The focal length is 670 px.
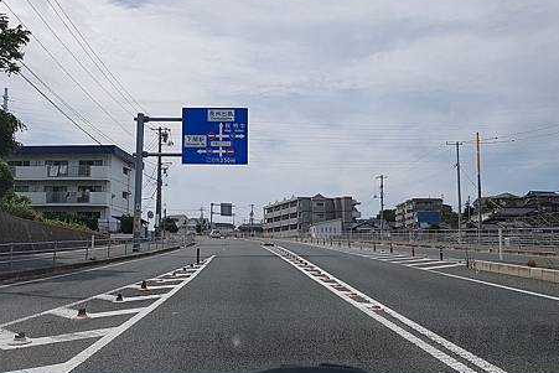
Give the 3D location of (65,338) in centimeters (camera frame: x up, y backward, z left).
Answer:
(-211, -922, 297)

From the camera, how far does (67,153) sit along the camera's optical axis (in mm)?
64575

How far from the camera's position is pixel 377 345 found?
28.6ft

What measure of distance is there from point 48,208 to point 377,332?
58.8m

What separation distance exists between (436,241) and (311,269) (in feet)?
104

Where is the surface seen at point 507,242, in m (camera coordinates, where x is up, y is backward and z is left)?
(-3.66, -44.27, -15.01)

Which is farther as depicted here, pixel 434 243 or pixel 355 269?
pixel 434 243

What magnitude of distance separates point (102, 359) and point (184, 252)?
39.6 metres

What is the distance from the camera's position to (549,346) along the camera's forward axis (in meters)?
8.54

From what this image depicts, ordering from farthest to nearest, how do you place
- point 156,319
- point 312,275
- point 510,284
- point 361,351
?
point 312,275 → point 510,284 → point 156,319 → point 361,351

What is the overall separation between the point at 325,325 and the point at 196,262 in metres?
20.0

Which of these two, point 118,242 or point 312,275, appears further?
point 118,242

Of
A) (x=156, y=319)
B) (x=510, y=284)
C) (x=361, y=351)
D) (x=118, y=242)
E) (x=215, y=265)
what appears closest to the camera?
(x=361, y=351)

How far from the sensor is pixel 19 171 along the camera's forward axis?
64.3 meters

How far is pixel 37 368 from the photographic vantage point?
23.6 ft

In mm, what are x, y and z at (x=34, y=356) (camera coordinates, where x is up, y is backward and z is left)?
(-2035, -7967, 2941)

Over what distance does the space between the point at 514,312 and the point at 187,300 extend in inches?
250

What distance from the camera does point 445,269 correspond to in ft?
78.9

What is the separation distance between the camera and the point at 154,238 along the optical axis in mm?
56678

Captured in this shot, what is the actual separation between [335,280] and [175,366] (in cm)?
1212

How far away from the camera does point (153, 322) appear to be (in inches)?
421

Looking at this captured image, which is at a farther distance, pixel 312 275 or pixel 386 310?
pixel 312 275

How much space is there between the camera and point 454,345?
8803mm
